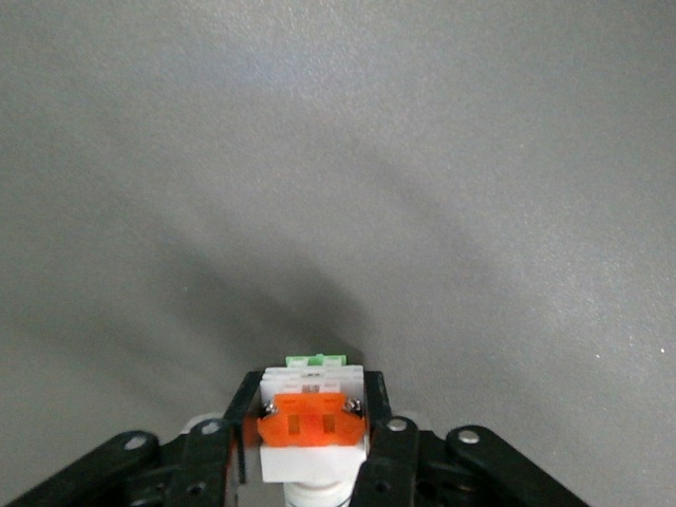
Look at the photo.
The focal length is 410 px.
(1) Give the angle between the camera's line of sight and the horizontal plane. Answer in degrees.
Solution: 78 degrees.
